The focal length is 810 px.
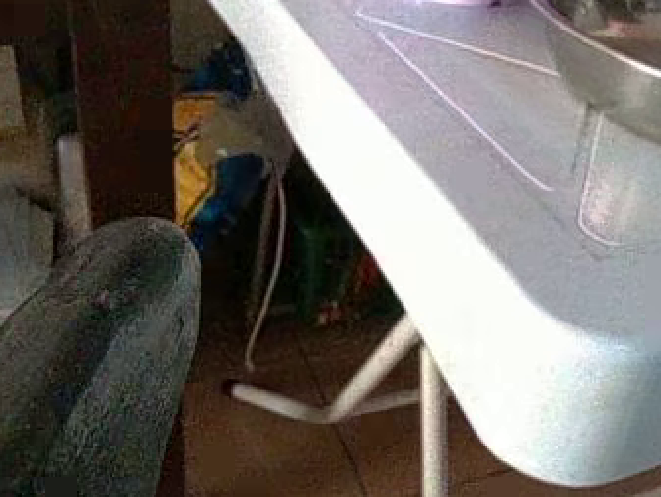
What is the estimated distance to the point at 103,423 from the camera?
7.3cm

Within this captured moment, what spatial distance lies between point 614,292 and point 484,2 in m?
0.204

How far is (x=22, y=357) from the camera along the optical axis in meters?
0.071

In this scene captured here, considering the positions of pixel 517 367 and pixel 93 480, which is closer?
pixel 93 480

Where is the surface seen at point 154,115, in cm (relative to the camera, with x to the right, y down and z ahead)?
(-11.9, -9.2, 56.0)

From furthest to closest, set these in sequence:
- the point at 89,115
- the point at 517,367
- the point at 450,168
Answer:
the point at 89,115
the point at 450,168
the point at 517,367

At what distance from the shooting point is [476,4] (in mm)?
355

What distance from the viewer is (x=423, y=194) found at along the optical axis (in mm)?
229

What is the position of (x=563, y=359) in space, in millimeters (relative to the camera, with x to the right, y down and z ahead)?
(53, 25, 179)

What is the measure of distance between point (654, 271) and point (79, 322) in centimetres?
16.0

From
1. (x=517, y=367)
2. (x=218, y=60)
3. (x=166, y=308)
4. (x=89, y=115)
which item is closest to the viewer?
(x=166, y=308)

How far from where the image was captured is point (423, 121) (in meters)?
0.258

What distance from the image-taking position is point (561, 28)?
0.848 feet

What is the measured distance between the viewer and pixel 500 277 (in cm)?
19.3

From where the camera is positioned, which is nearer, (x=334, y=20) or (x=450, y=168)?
(x=450, y=168)

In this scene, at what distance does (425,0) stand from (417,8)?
0.013m

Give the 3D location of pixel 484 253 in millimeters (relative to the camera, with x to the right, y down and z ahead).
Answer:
(39, 1, 200)

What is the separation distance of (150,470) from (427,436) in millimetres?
669

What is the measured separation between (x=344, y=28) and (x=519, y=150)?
11.2 cm

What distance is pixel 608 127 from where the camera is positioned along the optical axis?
264 mm

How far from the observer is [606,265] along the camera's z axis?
0.646 ft

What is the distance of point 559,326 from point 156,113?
432 mm

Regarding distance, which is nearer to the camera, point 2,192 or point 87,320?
point 87,320
